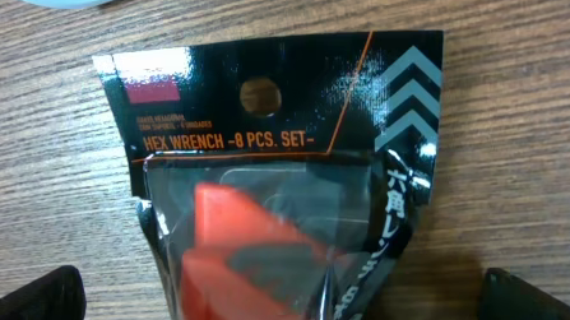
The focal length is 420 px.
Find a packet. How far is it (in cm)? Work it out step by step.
Location: (278, 128)
Endpoints: (138, 209), (430, 194)
Apparent span = sqrt((430 - 138)^2 + (209 - 194)^2) = 292 px
Actual span ≈ 7.4 cm
Distance from the camera = focal length * actual span / apparent span = 420 * 7.4 / 292 = 10.6 cm
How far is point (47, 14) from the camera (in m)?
0.131
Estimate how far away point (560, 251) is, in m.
0.096
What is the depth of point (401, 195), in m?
0.093
